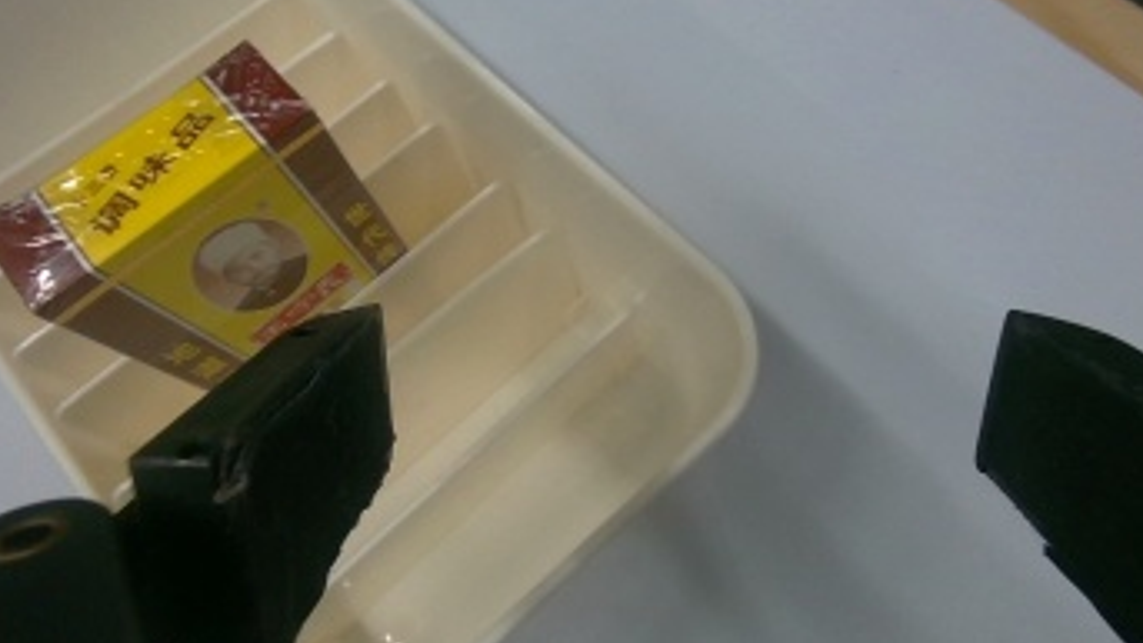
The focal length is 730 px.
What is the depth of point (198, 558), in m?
0.062
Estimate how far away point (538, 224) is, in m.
0.201
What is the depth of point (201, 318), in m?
0.150
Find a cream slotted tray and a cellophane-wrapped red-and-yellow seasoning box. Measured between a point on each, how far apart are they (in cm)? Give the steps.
Cream slotted tray: pixel (18, 64), depth ≈ 21.3 cm
Cellophane-wrapped red-and-yellow seasoning box: pixel (208, 231), depth ≈ 13.5 cm
Difference across the image ≈ 11.7 cm
Depth difference = 21.3 - 13.5 = 7.8 cm
Total distance = sqrt(difference across the image^2 + depth difference^2) = sqrt(11.7^2 + 7.8^2) = 14.1 cm
